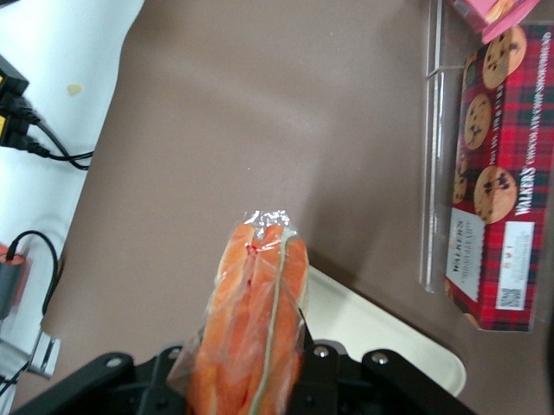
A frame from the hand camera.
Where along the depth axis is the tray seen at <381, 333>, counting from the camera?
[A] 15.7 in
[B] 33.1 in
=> [A]
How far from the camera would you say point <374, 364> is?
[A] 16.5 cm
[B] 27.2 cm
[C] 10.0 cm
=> [C]
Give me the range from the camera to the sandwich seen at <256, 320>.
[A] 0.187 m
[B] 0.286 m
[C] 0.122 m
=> [C]
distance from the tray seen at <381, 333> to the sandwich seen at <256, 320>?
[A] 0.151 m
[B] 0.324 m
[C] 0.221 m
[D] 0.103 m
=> [B]
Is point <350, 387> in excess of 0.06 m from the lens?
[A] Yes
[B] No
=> [A]
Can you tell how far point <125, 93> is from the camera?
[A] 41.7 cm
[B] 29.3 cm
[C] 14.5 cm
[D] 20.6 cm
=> [A]
